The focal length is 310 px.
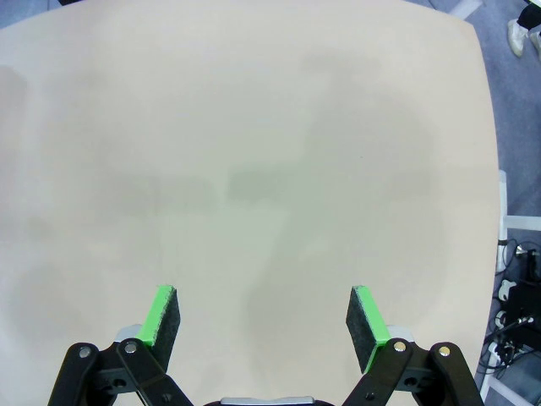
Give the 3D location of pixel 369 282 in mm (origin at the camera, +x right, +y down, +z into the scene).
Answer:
(104, 78, 308)

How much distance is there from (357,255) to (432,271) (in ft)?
0.328

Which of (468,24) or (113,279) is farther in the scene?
(468,24)

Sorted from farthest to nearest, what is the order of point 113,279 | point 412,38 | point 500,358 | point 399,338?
point 500,358, point 412,38, point 113,279, point 399,338

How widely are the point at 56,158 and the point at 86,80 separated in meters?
0.098

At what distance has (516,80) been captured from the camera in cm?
129.2

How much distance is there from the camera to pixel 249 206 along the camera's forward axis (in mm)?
294

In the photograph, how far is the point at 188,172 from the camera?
0.291 m

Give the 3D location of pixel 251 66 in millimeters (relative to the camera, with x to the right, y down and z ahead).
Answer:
(-21, -149, 296)

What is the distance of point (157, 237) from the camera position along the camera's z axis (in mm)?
289

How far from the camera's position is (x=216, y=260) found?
291 millimetres

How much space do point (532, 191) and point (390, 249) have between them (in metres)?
1.699

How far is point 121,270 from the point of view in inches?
11.28

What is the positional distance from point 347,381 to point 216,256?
20.8 cm

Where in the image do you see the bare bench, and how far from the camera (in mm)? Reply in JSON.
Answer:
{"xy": [254, 169], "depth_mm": 294}

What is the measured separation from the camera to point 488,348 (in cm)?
124.9

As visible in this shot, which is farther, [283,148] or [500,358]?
[500,358]

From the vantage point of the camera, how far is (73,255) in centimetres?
28.6
